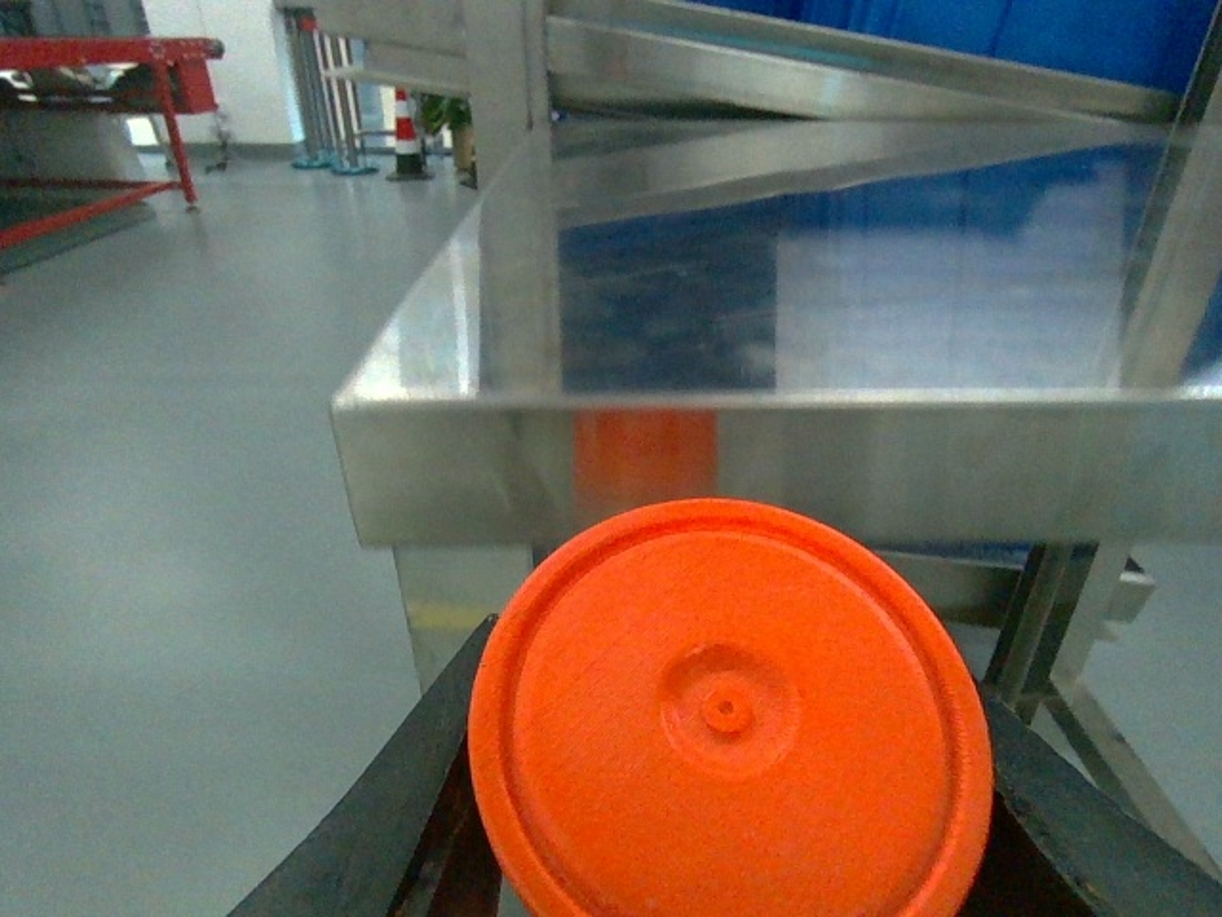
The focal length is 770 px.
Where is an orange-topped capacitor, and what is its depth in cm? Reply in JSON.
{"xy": [728, 717], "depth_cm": 6.6}
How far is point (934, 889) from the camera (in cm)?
6.0
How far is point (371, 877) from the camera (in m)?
0.058
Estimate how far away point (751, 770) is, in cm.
6.5
